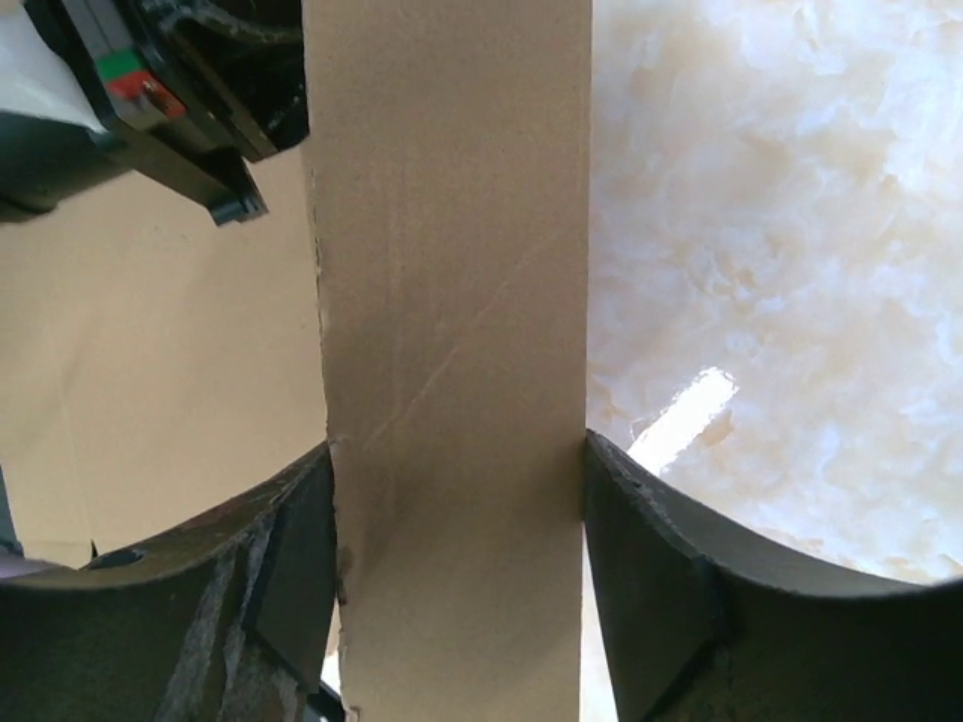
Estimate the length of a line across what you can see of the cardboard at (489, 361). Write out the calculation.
True span ≈ 5.1 cm
Opposite edges: (324, 361), (584, 361)
Span in the image = 584 − 324 = 260 px
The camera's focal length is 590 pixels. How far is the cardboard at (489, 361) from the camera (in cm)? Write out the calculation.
Distance = focal length × true span / span in the image = 590 × 5.1 / 260 = 11.6 cm
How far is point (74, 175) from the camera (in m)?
0.138
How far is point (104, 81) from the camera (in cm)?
10.3
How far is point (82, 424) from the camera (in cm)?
32.7
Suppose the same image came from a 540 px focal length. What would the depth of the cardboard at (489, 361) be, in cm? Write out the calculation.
Distance = focal length × true span / span in the image = 540 × 5.1 / 260 = 10.6 cm
